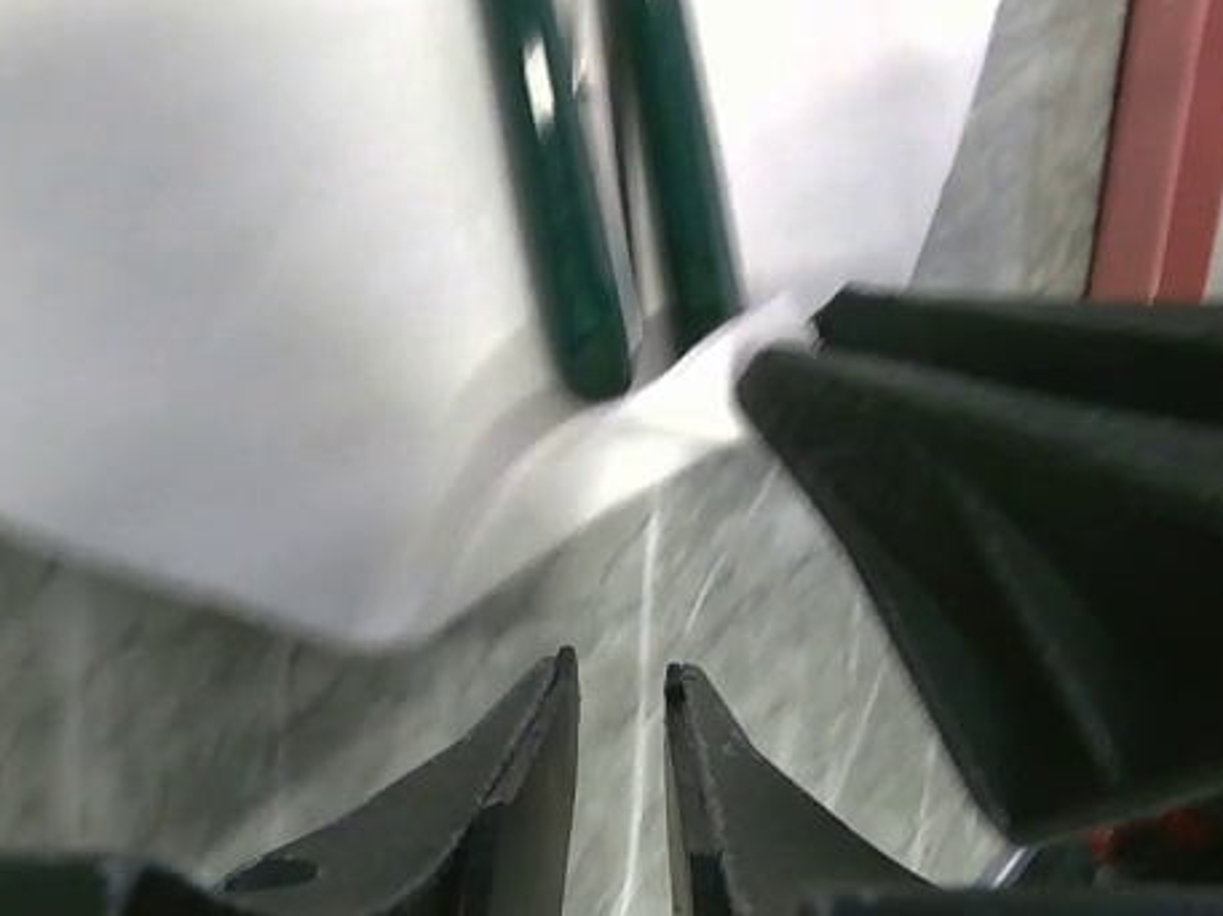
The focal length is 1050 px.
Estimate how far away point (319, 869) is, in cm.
7.5
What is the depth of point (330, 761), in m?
0.164
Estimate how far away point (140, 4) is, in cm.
12.1
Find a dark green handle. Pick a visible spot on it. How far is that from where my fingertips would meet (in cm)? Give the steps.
Where the fingertips would meet: at (618, 683), depth ~ 14.9 cm
Dark green handle: at (571, 250), depth ~ 16.3 cm
Ahead = object depth - fingertip depth = 16.3 - 14.9 = 1.4 cm
Right of the fingertips ~ -0.8 cm
Down from the fingertips ~ -6.6 cm
Total distance = sqrt(ahead**2 + right**2 + down**2) = sqrt(1.4**2 + (-0.8)**2 + (-6.6)**2) = 6.8 cm
